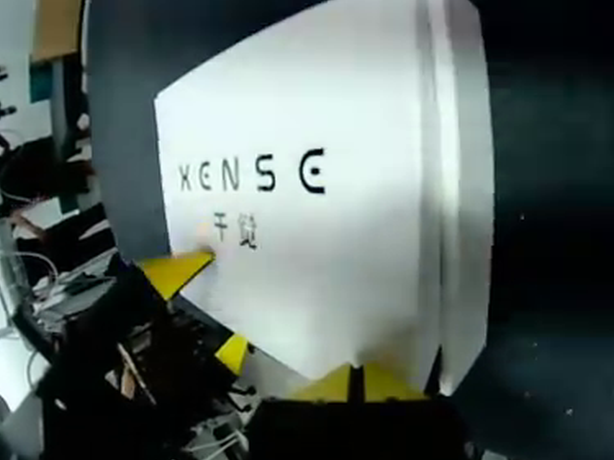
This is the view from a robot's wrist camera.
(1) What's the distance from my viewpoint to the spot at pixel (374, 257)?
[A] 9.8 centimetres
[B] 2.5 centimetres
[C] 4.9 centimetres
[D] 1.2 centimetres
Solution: A
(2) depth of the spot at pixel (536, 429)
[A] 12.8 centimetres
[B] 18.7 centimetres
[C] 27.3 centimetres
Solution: A
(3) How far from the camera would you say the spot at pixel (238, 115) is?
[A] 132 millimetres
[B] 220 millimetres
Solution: A
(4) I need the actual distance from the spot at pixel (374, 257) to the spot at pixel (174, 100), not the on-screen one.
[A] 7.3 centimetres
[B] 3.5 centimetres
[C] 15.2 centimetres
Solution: C
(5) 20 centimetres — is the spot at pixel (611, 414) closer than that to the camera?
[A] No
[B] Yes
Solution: B
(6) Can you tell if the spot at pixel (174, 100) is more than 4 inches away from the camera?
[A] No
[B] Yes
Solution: B
